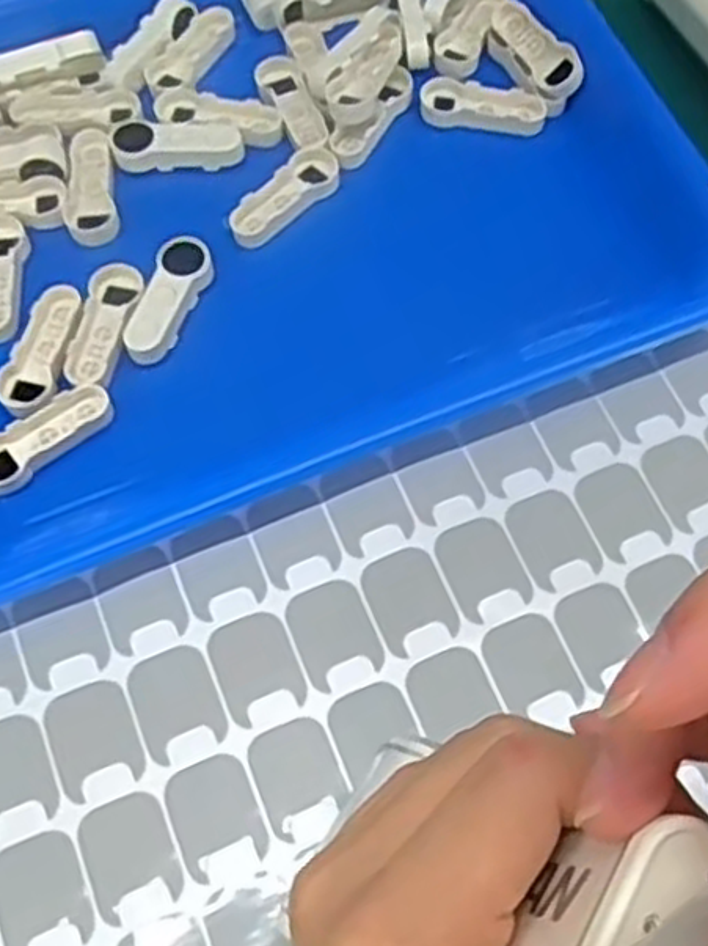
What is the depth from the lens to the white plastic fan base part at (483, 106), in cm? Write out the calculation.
Opposite edges: (419, 100), (548, 112)
Real size parallel to the image plane ≈ 5.2 cm
Apparent size = √((548 - 419)² + (112 - 100)²) = 130 px
Focal length ≈ 1030 px
Depth = focal length · real size / apparent size = 1030 · 5.2 / 130 = 41.2 cm
